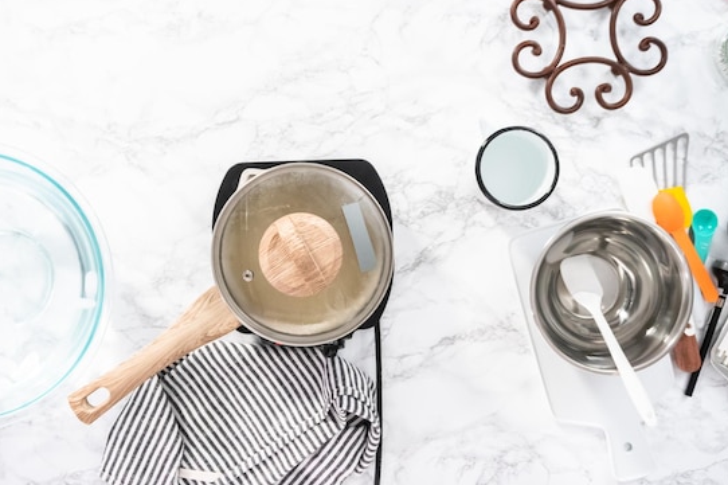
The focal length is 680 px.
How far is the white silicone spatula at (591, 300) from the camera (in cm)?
78.3
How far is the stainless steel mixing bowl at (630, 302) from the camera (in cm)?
79.9
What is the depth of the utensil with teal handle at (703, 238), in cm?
87.7
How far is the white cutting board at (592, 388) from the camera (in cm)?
87.4
